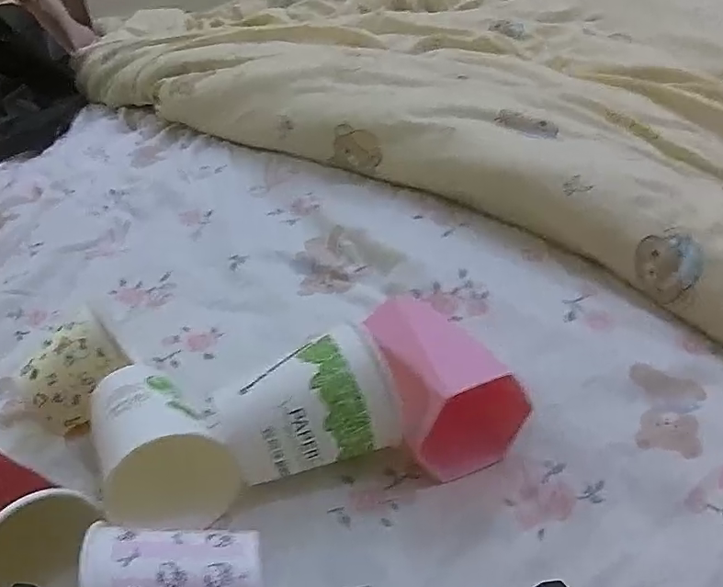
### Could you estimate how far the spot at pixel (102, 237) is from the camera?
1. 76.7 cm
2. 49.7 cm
2

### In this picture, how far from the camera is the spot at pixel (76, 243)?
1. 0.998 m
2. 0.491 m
2

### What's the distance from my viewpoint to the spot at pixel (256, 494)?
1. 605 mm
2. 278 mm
2

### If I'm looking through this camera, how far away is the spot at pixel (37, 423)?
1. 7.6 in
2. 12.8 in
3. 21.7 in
2

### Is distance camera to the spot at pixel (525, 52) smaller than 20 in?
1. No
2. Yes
1

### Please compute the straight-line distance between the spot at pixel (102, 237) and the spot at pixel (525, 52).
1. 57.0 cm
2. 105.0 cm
1

